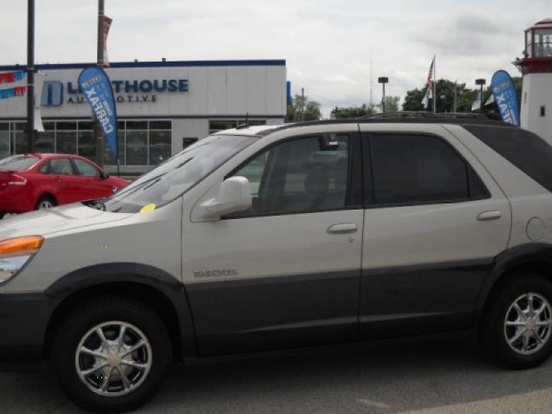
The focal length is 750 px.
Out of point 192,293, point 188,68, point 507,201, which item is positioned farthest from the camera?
point 188,68

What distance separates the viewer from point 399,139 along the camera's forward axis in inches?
211

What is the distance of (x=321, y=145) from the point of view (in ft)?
17.0

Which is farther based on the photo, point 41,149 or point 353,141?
point 41,149

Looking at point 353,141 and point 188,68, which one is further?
point 188,68

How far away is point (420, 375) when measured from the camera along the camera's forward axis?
215 inches

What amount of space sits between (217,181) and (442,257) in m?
1.66

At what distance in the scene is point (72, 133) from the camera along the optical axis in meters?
45.0

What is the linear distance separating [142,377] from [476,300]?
2391mm

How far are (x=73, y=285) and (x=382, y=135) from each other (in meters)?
2.36

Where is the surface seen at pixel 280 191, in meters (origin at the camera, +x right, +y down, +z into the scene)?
(0.03, -0.10, 4.98)

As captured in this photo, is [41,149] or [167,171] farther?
[41,149]

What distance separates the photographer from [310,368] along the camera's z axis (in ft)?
18.4

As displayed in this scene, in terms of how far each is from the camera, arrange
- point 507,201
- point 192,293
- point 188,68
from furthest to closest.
point 188,68 > point 507,201 > point 192,293

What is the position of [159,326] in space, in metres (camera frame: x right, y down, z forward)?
(-0.71, 0.73, 4.59)

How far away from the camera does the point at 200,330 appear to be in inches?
185

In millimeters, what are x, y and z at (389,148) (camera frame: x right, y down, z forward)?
(801, -413, 5313)

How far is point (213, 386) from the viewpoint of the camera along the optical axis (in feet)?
17.0

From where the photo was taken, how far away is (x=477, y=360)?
583 cm

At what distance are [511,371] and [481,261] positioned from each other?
89cm

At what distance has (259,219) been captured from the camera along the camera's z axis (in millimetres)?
4828

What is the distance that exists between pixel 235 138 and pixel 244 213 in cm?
77

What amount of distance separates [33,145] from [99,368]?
1783 cm
